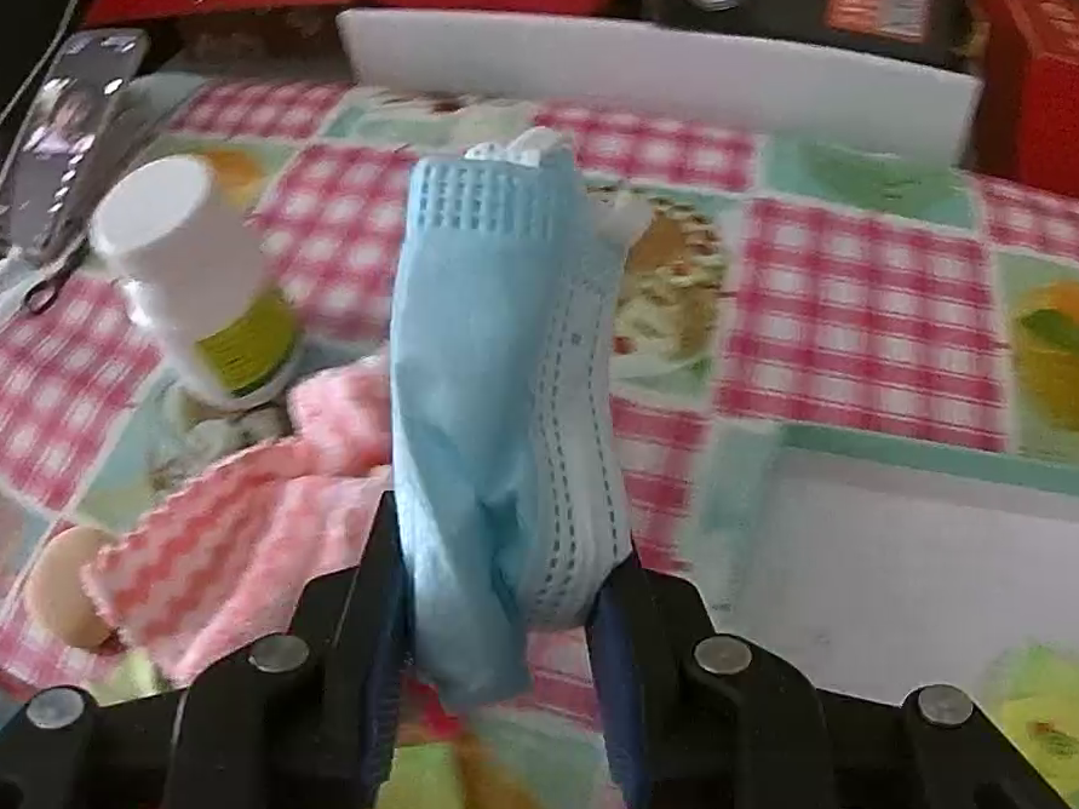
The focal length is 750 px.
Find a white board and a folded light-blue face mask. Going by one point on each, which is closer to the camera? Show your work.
White board: pixel (660, 81), depth ≈ 41.7 cm
Folded light-blue face mask: pixel (503, 360), depth ≈ 10.4 cm
Comparison: 10.4 < 41.7
Answer: folded light-blue face mask
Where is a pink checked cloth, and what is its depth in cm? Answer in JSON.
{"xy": [234, 540], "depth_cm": 24.7}
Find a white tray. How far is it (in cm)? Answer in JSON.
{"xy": [1021, 554], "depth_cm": 20.7}
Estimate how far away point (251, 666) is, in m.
0.073
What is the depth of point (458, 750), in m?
0.204
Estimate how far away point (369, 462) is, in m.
0.245
